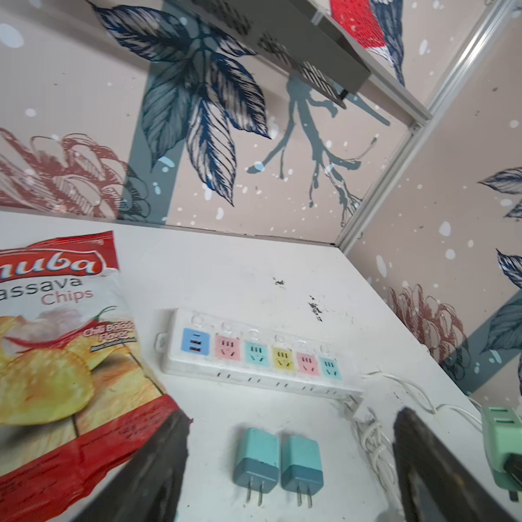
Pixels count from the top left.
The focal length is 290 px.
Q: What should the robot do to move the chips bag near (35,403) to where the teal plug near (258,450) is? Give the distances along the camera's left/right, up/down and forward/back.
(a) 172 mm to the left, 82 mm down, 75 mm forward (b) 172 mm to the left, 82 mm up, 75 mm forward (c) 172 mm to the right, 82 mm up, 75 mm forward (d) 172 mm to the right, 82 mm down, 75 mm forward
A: (d)
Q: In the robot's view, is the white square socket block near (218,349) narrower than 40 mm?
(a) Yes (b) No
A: (b)
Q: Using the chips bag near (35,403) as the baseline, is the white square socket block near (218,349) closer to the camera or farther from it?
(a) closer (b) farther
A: (b)
